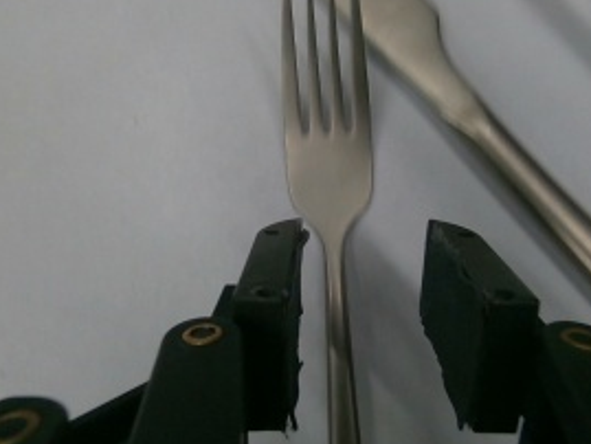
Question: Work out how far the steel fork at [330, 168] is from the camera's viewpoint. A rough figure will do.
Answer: approximately 0.13 meters

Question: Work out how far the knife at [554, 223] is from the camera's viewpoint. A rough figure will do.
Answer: approximately 0.13 meters

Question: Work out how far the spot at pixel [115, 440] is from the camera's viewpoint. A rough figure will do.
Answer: approximately 0.07 meters

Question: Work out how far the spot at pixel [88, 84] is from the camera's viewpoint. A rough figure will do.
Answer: approximately 0.14 meters

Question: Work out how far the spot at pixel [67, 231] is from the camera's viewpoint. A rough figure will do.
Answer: approximately 0.13 meters

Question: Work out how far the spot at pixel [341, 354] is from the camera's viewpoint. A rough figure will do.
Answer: approximately 0.12 meters

